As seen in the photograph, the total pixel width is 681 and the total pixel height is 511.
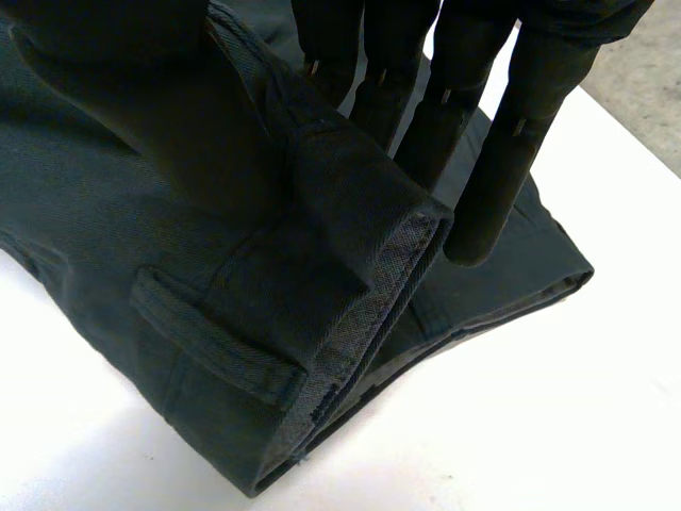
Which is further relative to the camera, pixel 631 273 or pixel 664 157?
pixel 664 157

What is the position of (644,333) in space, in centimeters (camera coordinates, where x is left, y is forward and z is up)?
(-23.0, 31.0, -6.1)

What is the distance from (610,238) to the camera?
372 millimetres

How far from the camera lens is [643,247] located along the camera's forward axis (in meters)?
0.39

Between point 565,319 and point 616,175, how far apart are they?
0.884 ft

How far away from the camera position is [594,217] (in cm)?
38.4

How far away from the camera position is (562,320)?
0.29 m

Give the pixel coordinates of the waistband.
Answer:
[362, 203]

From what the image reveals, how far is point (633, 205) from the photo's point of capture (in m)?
0.43

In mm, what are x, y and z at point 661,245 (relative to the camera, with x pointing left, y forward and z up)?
(-317, 405, 6)

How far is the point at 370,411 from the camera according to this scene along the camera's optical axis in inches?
9.03

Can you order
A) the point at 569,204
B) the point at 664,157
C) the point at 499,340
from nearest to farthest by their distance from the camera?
the point at 499,340 → the point at 569,204 → the point at 664,157

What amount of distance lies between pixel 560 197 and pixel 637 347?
0.15m

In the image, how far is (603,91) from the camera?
587 mm

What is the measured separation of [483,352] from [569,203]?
20.5 centimetres

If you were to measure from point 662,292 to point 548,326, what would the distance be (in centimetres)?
15.3

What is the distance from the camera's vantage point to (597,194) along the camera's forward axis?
1.363 ft

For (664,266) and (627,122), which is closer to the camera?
(664,266)
